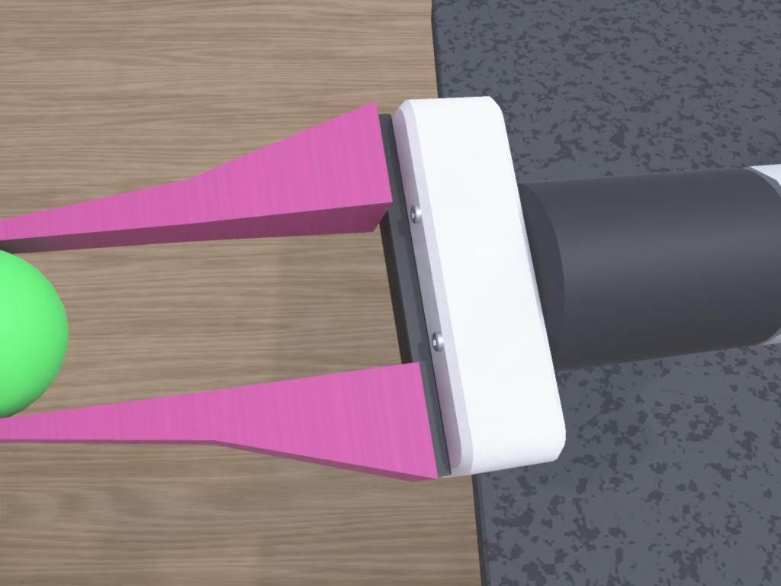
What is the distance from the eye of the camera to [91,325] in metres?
1.276

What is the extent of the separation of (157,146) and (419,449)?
1.415 m

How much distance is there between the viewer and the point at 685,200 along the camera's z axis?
22.2 cm

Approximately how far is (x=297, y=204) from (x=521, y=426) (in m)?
0.080

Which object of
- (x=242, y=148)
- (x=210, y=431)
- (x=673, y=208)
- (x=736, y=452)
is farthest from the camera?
(x=242, y=148)

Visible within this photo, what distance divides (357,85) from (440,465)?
1.479m

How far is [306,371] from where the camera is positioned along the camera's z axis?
122.5 cm

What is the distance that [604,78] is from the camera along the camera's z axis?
2.204ft

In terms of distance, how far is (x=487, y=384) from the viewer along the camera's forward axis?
203 millimetres

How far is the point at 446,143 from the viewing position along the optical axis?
217 millimetres

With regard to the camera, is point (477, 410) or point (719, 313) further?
point (719, 313)

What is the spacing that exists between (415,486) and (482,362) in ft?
3.101

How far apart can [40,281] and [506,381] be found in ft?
0.376

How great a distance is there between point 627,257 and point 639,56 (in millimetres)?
533

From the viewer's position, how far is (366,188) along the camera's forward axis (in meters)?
0.216

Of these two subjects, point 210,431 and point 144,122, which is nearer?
point 210,431

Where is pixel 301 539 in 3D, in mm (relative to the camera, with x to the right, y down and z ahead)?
(-116, 320, 1074)

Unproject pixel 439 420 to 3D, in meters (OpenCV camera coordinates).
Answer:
(0.013, 0.033, 0.212)

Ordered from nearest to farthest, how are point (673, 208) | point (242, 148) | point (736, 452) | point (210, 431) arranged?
point (210, 431)
point (673, 208)
point (736, 452)
point (242, 148)

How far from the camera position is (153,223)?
206 mm

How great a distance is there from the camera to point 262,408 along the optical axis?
20.0 centimetres

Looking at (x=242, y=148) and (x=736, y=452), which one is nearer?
(x=736, y=452)

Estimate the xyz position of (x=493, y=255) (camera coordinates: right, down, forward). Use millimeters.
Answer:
(26, -10, 212)
